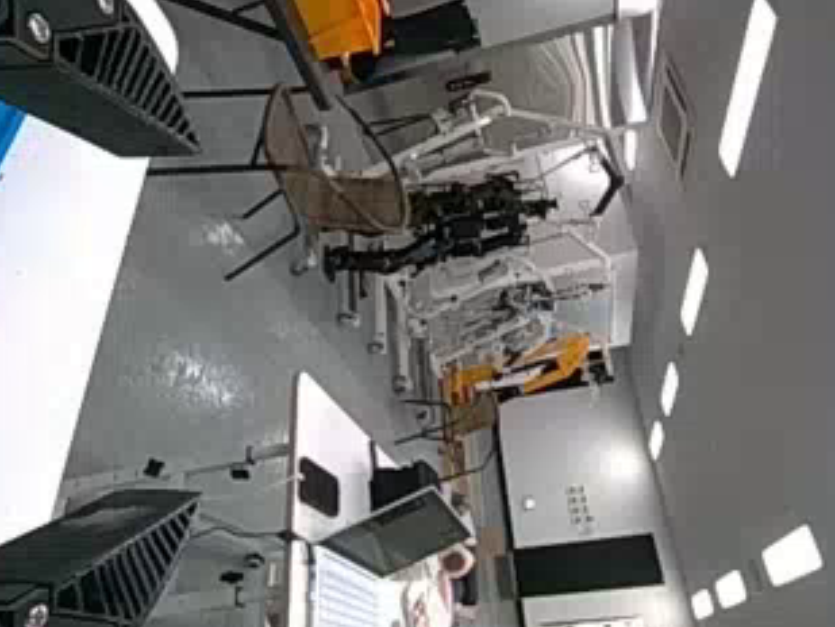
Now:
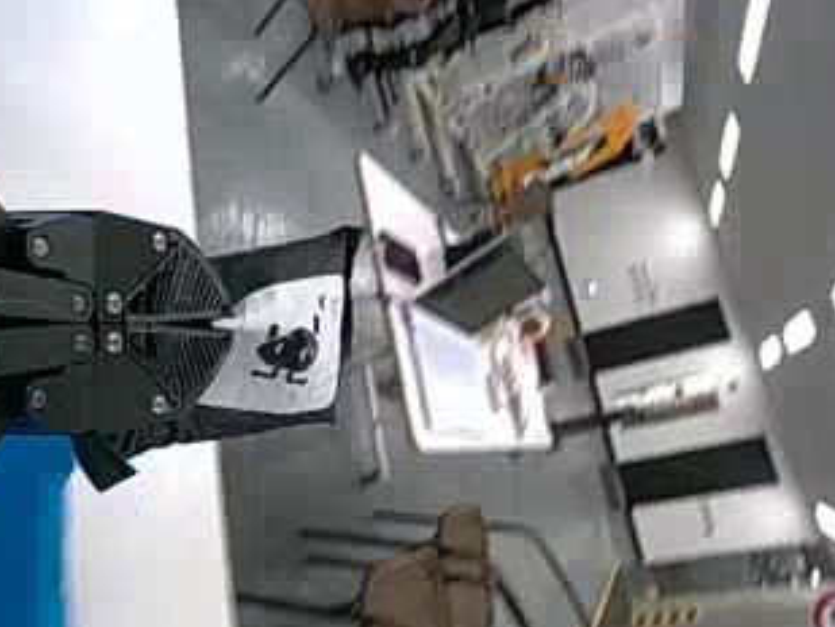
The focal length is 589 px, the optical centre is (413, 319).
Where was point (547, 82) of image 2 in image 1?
[508, 305]
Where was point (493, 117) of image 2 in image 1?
[454, 324]
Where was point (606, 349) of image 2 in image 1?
[535, 576]
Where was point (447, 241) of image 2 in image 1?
[377, 466]
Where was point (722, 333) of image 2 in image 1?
[655, 576]
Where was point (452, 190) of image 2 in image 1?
[403, 386]
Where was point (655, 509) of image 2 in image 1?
out of view
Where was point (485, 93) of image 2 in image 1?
[450, 302]
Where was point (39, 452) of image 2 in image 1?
out of view
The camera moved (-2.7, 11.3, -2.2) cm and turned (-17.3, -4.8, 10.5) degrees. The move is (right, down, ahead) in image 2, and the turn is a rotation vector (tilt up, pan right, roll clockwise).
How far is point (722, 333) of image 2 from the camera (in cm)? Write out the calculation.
Match in image 1: (655, 576)
Lens distortion: small
With the camera's turn undone = (655, 576) rotated by (17.3, 4.8, -10.5) degrees = (722, 341)
Shift in y = 341 − 333 = 8 px, too small to triangulate
Estimated depth ≈ 730.7 cm
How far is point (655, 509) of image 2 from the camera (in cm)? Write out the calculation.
Match in image 1: out of view, so can't triangulate
Estimated depth ≈ 747.4 cm
